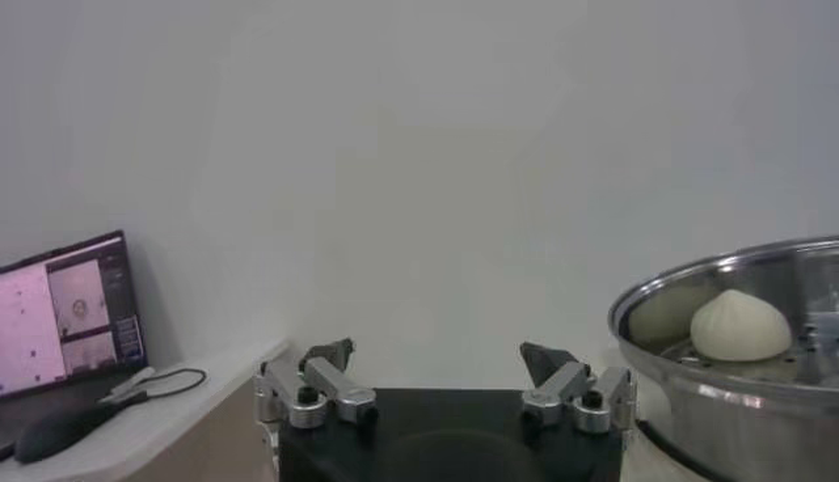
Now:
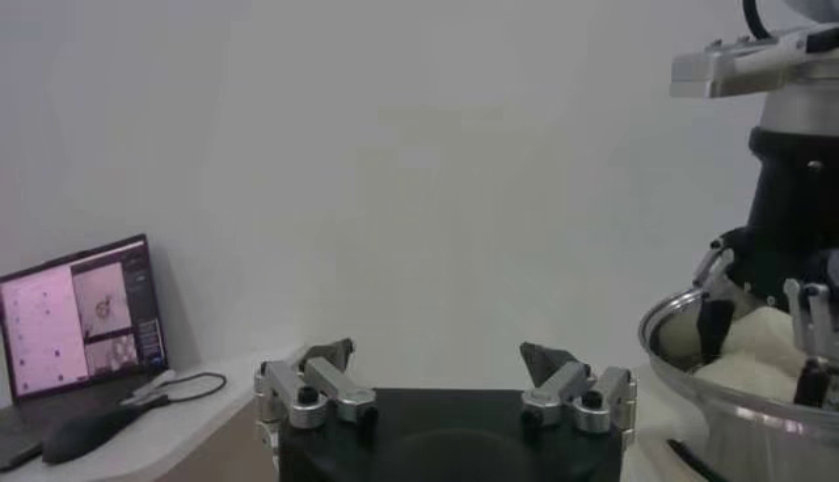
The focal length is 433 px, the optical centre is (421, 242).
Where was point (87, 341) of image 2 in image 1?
[64, 340]
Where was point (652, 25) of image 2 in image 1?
[625, 17]
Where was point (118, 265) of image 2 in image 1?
[95, 262]
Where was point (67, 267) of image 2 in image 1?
[42, 266]
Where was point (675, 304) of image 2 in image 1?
[645, 290]
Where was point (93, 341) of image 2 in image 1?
[70, 339]
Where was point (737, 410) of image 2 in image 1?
[700, 388]
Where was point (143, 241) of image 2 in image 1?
[120, 238]
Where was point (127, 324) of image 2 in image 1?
[105, 322]
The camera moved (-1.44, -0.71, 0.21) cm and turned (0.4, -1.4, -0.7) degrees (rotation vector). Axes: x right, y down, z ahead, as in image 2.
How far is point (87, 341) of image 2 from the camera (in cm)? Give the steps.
Same point in image 1: (64, 340)
Lens distortion: small
With the camera's turn undone = (64, 340) rotated by (-0.4, 1.4, 0.7) degrees = (80, 337)
Parallax in x = 80 − 87 = -7 px, too small to triangulate
Depth by eye ≈ 78.1 cm
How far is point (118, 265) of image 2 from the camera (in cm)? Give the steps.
Same point in image 1: (95, 262)
Lens distortion: small
With the camera's turn undone = (95, 262) rotated by (-0.4, 1.4, 0.7) degrees = (111, 261)
Parallax in x = 111 − 118 = -7 px, too small to triangulate
Depth by eye ≈ 76.7 cm
